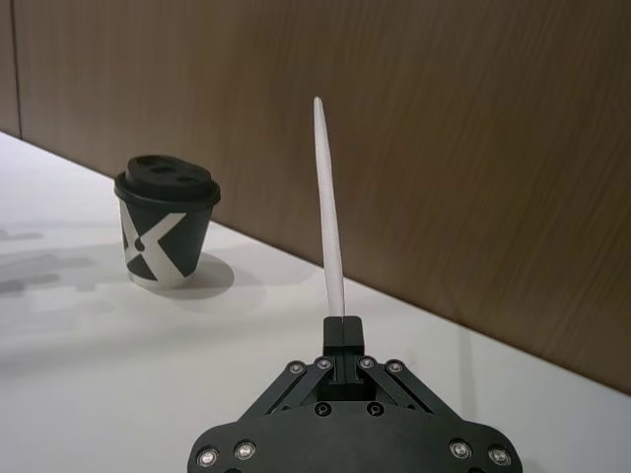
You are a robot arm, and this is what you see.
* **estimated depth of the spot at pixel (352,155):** 17 inches
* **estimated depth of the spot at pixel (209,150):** 20 inches
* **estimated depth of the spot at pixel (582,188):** 14 inches
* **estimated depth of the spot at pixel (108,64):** 20 inches
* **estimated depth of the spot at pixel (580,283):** 15 inches
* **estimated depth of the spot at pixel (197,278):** 16 inches
